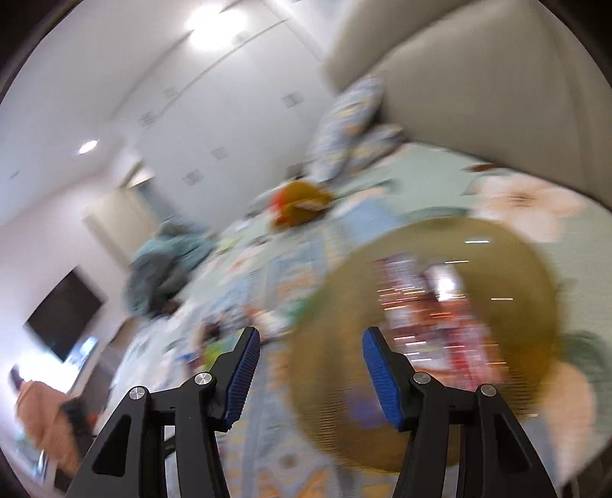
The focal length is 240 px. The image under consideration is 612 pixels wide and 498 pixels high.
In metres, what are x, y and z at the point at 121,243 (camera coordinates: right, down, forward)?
(-2.439, -0.380, 2.369)

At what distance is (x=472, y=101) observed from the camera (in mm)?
293

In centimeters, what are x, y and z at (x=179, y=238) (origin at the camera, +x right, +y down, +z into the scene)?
(-83.7, -21.9, 137.3)

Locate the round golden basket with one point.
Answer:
(344, 402)

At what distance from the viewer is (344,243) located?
1.653 ft

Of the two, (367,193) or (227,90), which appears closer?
(367,193)

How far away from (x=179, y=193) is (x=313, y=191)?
7.076 feet

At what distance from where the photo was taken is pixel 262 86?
1.674 metres

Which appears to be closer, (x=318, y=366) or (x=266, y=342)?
(x=318, y=366)

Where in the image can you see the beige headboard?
(477, 95)

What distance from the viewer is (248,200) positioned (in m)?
2.301

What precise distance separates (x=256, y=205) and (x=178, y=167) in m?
1.460

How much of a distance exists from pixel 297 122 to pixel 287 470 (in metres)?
2.350

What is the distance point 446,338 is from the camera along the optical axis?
0.183m

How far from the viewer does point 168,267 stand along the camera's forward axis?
1128 mm

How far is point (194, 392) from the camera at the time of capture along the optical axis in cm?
6.7

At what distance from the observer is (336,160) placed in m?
0.802

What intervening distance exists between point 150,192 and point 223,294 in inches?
158.38
